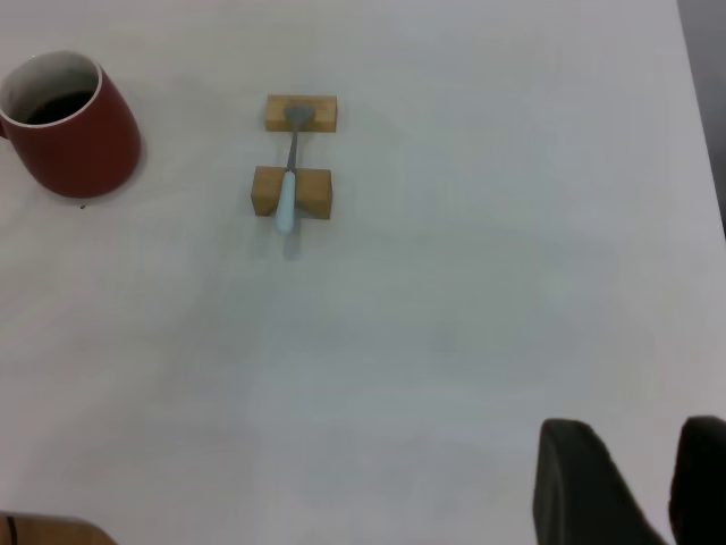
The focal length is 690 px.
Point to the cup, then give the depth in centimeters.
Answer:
[70,125], 50.3 centimeters

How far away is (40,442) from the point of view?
0.467 meters

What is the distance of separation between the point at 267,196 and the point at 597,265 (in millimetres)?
260

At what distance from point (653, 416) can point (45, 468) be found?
1.342ft

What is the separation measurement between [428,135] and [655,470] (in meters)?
0.316

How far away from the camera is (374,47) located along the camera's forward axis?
0.649 meters

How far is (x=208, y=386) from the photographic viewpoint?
1.595 feet

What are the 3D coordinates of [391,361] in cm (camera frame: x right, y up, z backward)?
(2.5, -6.0, -49.5)

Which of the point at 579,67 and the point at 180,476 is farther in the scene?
the point at 579,67

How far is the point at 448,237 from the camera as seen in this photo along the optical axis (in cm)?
54.6

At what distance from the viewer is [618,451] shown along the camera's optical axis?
0.463 metres

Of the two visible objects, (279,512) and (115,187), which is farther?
(115,187)

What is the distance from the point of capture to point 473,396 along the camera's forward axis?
1.581ft

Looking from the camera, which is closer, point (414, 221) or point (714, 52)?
point (414, 221)

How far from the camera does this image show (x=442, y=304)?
0.517 metres

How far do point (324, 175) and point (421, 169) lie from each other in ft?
0.287

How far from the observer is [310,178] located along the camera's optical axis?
54.3 centimetres

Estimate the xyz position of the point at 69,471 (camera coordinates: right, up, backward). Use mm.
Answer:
(-189, -127, -457)

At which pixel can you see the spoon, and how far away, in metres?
(288, 187), 0.533 metres
